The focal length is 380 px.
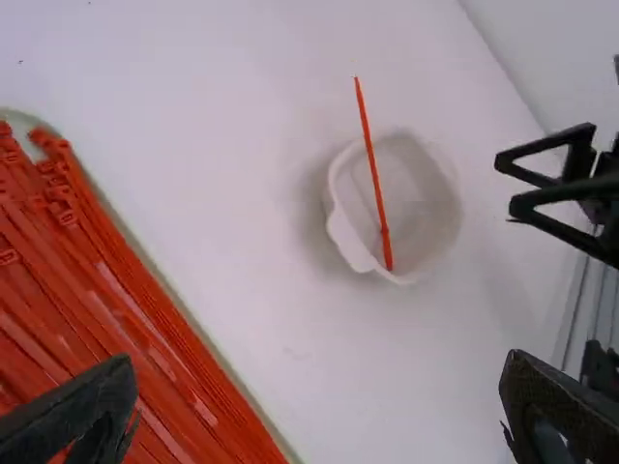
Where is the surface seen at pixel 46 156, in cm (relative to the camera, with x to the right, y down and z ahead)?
(-17.8, -5.2, 24.6)

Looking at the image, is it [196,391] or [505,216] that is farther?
[505,216]

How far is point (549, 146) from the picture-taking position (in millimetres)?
322

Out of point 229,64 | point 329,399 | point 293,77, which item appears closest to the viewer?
point 329,399

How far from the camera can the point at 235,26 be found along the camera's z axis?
394 mm

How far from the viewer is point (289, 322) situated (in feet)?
1.03

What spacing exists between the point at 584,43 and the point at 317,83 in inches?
25.21

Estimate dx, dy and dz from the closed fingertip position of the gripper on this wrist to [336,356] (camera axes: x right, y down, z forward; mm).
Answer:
(15, 71, 234)

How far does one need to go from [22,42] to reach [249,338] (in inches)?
10.59

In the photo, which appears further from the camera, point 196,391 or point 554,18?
point 554,18

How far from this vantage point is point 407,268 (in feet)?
1.29

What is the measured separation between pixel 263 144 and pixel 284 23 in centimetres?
18.1

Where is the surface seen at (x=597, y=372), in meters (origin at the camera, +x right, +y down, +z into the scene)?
(0.367, 0.180, 0.491)

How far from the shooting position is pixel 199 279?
0.28m

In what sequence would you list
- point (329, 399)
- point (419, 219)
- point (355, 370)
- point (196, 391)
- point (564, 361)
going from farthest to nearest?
point (564, 361)
point (419, 219)
point (355, 370)
point (329, 399)
point (196, 391)

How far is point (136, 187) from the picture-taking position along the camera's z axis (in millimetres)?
279

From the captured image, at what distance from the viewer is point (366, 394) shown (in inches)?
13.16

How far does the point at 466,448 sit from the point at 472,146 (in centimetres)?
44.1

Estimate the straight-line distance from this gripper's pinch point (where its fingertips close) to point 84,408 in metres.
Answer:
0.05

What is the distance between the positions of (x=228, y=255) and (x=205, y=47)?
0.21 metres

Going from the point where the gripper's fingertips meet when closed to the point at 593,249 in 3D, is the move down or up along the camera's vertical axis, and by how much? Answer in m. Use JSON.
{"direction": "up", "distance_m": 0.025}

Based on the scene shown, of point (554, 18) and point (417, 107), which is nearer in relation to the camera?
point (417, 107)

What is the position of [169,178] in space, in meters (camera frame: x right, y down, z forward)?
(-0.116, -0.045, 0.296)

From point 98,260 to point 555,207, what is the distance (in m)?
0.77

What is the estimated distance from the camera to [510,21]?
79.6cm

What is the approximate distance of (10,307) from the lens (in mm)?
201

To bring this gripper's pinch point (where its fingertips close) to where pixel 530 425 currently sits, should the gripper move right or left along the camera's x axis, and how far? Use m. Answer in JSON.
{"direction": "right", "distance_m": 0.047}
